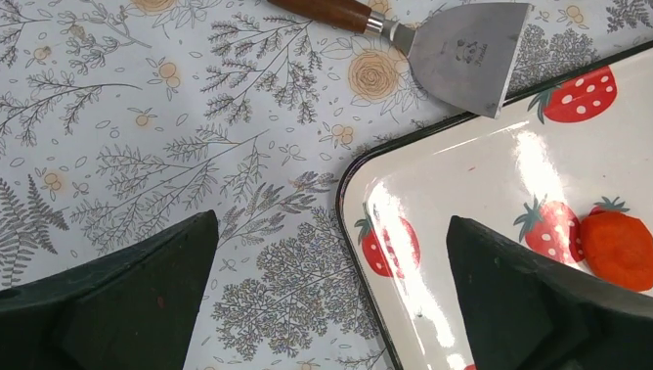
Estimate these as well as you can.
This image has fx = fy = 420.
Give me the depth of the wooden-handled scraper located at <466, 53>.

Around 12.3 inches.

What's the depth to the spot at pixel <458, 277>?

Around 5.4 inches.

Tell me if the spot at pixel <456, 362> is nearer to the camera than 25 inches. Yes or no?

Yes.

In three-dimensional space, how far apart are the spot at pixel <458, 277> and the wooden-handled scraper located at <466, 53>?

Around 8.9 inches.

